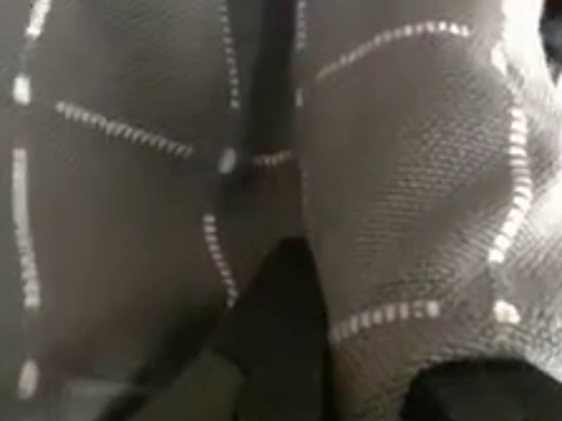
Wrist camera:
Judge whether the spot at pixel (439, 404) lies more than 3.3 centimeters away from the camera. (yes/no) yes
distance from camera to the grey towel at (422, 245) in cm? Roughly 8.3 centimeters.
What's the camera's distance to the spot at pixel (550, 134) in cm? 9.1 centimeters.
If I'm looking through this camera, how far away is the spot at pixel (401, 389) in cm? I'd say 7.4 centimeters.
